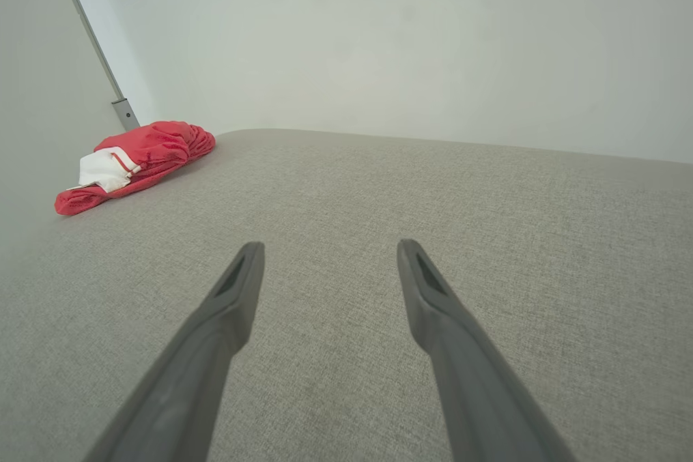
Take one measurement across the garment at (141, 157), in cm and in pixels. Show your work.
True size ≈ 18.5 cm
Edge pixels: (78, 180), (210, 133)
Apparent size = √((210 - 78)² + (180 - 133)²) = 140 px
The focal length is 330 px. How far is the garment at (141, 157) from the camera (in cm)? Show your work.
Depth = focal length · true size / apparent size = 330 · 18.5 / 140 = 43.6 cm
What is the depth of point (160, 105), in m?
1.017
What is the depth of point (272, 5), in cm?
63.4
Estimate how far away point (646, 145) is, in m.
0.431
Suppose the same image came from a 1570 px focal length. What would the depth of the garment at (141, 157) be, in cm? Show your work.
Depth = focal length · true size / apparent size = 1570 · 18.5 / 140 = 207.5 cm
